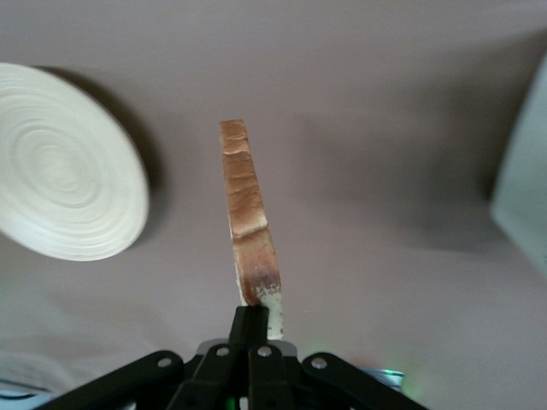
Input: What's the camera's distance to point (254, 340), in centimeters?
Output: 12.7 cm.
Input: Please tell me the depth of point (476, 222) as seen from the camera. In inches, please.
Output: 18.1 in.
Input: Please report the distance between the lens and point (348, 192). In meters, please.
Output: 0.461 m.
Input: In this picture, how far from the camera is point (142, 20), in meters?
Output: 0.383 m.
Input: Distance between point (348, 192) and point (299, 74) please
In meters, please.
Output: 0.170 m.
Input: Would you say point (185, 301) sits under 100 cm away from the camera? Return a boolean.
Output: True
